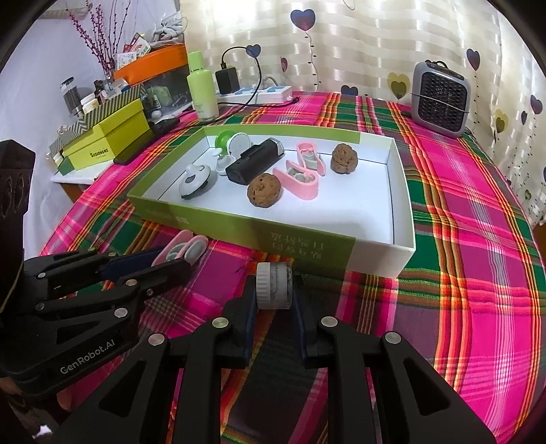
Q1. Tell which is farther away: the surface at [257, 67] or the surface at [359, 142].
Options: the surface at [257, 67] | the surface at [359, 142]
A1. the surface at [257, 67]

Q2. Tell which is farther away: the small white jar at pixel [273, 285] or the surface at [351, 104].
Options: the small white jar at pixel [273, 285] | the surface at [351, 104]
A2. the surface at [351, 104]

Q3. Tell which is farther away: the surface at [232, 372] or the surface at [345, 121].
Options: the surface at [232, 372] | the surface at [345, 121]
A3. the surface at [345, 121]

Q4. If I'm looking through this camera, how far away is the surface at [179, 363]?
Options: 3.4 cm | 6.3 cm
A4. 6.3 cm

